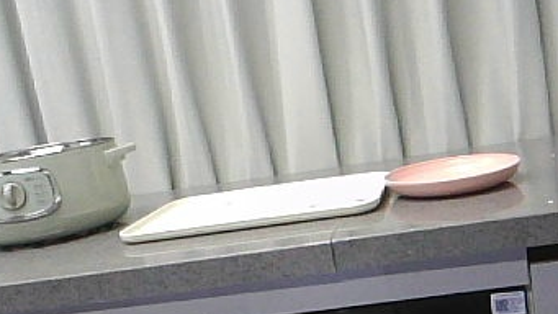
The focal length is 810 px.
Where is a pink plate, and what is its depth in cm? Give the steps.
Location: (467, 182)
Edges: (388, 185), (518, 166)
Span in pixels = sqrt((518 - 388)**2 + (185 - 166)**2) = 131 px
True span ~ 17.6 cm
Distance = focal length * true span / span in pixels = 810 * 17.6 / 131 = 108.8 cm
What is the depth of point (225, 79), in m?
1.555
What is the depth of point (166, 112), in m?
1.601
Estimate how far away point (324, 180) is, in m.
1.320
